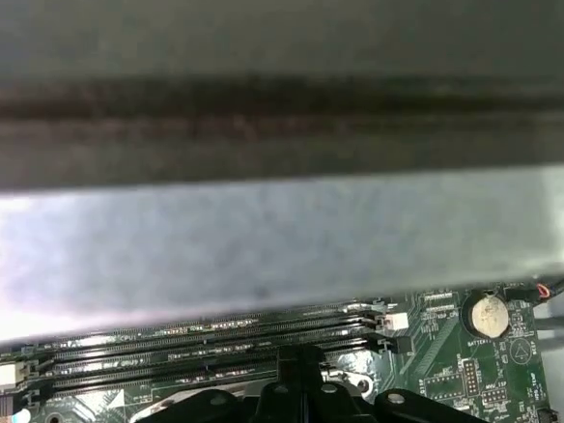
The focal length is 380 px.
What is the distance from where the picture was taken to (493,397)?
182 millimetres

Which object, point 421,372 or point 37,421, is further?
point 421,372

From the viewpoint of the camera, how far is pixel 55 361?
0.14 metres

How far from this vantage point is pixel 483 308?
18.1 cm

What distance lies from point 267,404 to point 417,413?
41 millimetres

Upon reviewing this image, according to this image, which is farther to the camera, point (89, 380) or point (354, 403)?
point (89, 380)

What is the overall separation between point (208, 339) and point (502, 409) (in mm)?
145

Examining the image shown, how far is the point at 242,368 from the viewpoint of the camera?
0.522 feet

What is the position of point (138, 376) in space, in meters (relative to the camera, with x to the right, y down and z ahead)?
(-0.058, 0.066, 0.151)

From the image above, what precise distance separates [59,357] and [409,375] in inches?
5.87

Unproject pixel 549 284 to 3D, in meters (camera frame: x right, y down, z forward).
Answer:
(0.143, 0.039, 0.206)

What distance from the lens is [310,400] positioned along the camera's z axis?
0.11 m

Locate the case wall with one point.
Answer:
(276,240)

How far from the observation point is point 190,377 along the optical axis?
0.508 feet

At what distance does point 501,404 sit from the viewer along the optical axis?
18.3 cm

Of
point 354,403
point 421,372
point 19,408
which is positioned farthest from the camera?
point 421,372

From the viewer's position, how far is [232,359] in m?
0.16
